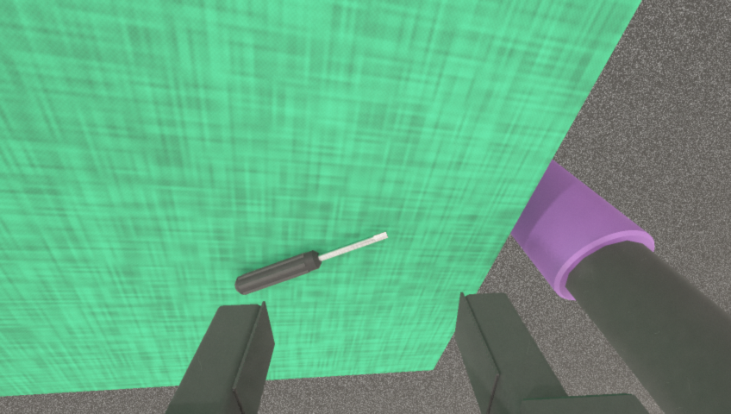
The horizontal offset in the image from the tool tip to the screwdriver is 47 mm left.
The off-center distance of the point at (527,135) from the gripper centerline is 114 mm right.
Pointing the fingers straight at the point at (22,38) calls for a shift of 152 mm left and 81 mm up.
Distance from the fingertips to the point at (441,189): 147 mm.
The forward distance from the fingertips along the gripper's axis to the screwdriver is 115 mm.
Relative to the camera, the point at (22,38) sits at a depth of 145 mm.
